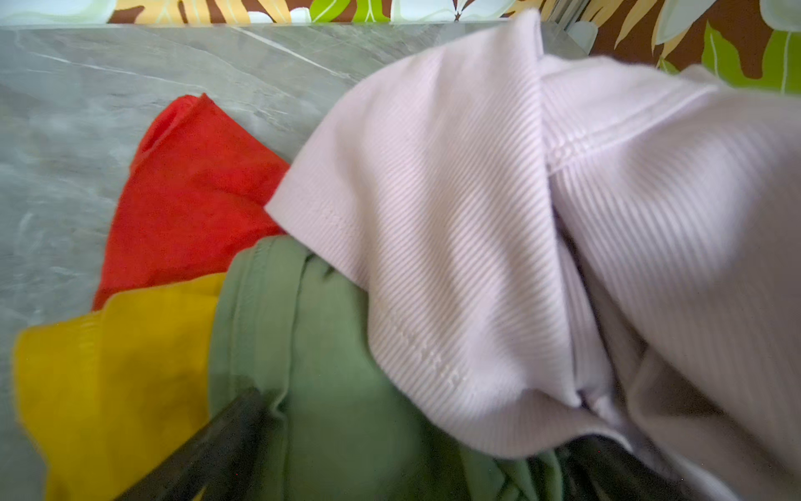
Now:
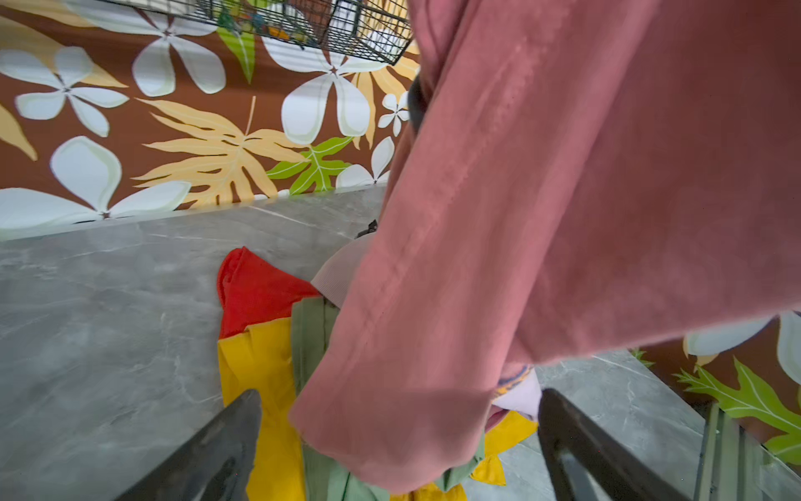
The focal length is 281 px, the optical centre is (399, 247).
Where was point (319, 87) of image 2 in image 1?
out of view
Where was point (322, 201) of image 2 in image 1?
[365, 34]
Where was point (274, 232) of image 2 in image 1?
[272, 79]
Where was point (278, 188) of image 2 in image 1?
[291, 6]
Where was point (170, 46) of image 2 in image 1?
out of view
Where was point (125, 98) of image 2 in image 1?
out of view
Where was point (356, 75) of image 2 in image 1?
out of view
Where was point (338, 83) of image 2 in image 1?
out of view
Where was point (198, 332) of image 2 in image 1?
[91, 261]
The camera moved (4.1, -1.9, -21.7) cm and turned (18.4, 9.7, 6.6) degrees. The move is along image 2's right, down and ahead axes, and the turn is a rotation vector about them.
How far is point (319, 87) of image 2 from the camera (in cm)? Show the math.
In image 1: out of view, so can't triangulate
Depth by eye ≈ 49.8 cm
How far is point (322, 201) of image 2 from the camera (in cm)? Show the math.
In image 1: (365, 34)
Lens distortion: small, but non-square pixels can throw off triangulation
Depth by eye ≈ 58.7 cm
